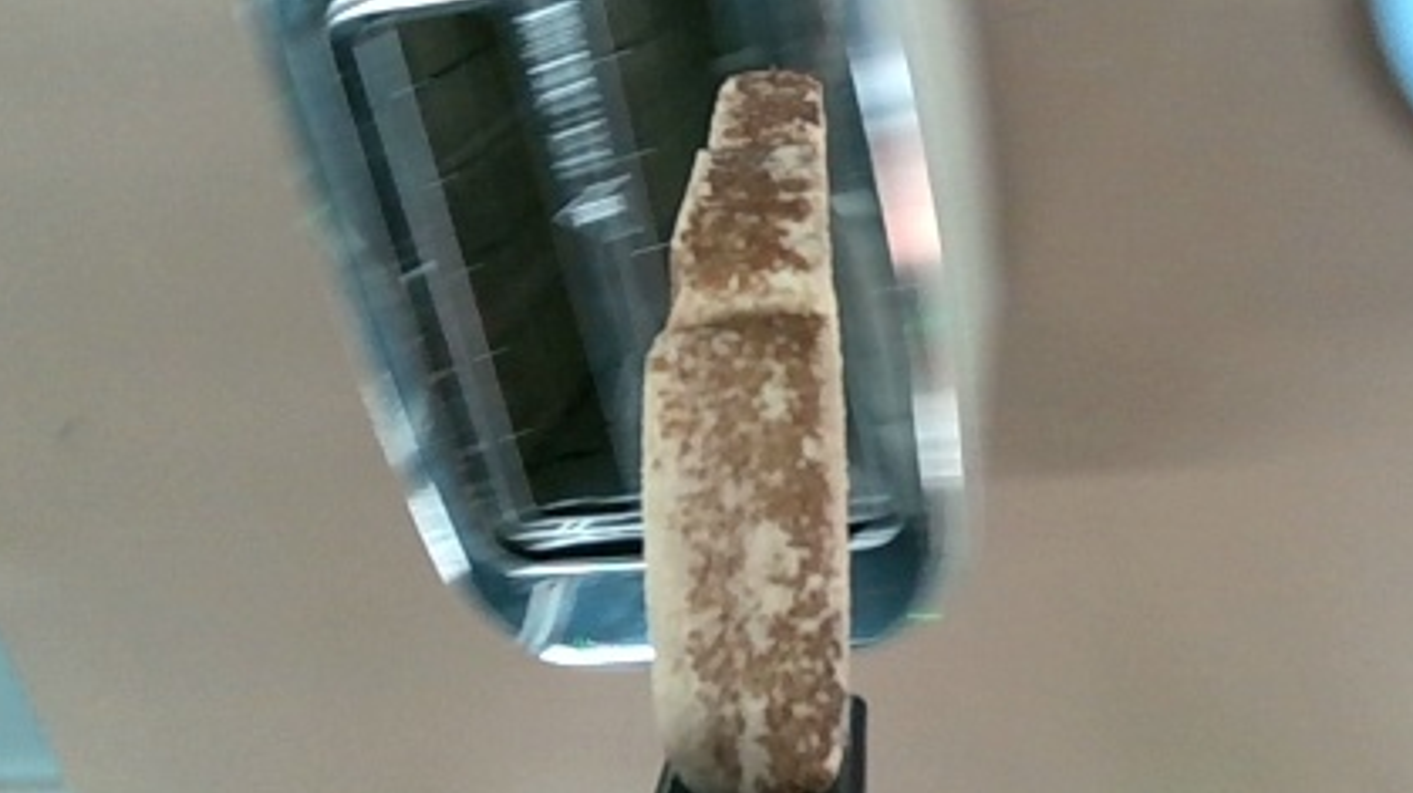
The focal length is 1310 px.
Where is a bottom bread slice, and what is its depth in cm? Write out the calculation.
Position in the image: (746, 413)
Endpoints: (645, 568), (844, 568)
Size in the image = 844 - 645 = 199 px
Physical size ≈ 2.0 cm
Depth = focal length · physical size / size in the image = 1310 · 2.0 / 199 = 13.2 cm
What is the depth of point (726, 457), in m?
0.128
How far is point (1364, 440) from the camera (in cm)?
51.2
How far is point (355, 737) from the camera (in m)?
0.646
